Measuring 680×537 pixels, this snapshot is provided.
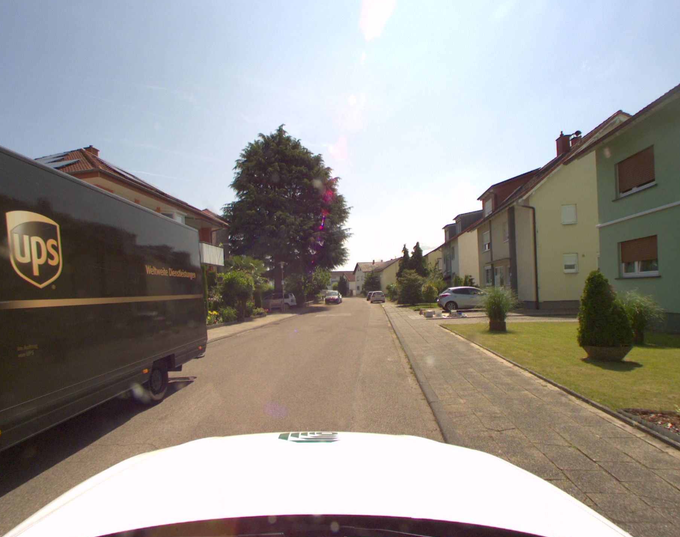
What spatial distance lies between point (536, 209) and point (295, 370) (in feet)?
64.0

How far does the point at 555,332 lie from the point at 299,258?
86.8ft

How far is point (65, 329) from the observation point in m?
3.22

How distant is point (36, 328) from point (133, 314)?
4.78ft

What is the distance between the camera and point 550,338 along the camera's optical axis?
397 inches

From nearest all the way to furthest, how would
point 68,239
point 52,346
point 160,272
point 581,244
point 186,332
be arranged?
point 52,346 → point 68,239 → point 160,272 → point 186,332 → point 581,244

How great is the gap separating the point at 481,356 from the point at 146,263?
6.76 metres

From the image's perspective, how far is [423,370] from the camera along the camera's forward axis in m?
6.92

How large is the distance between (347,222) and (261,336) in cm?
2427

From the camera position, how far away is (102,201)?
13.0 feet

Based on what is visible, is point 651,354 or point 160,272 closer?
point 160,272

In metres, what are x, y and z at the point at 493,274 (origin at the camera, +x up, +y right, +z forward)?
(-0.48, 11.00, 27.75)

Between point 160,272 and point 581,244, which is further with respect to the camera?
point 581,244

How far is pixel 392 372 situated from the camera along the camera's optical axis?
6.92 meters

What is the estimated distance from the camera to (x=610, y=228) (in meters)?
14.3

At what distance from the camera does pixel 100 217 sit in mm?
4058

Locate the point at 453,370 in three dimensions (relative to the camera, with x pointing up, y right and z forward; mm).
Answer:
(-1872, 2049, 6834)

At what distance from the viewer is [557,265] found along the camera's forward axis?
70.9 ft

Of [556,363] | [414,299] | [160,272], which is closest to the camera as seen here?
[160,272]

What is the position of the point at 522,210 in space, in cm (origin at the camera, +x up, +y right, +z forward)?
(334, 1066, 2314)

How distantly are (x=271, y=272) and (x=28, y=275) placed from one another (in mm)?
39014

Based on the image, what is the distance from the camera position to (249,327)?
1731 cm
